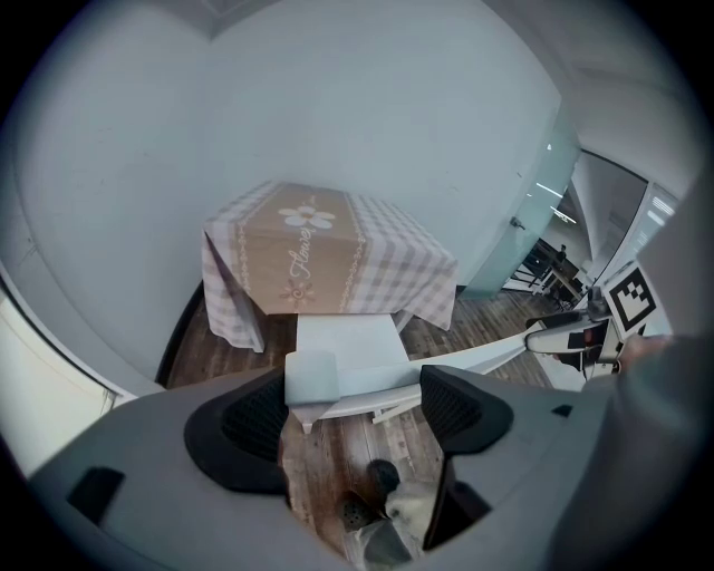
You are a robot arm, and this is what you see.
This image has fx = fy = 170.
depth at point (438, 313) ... 678 mm
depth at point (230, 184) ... 733 mm
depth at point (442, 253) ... 544 mm
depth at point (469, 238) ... 1342 mm
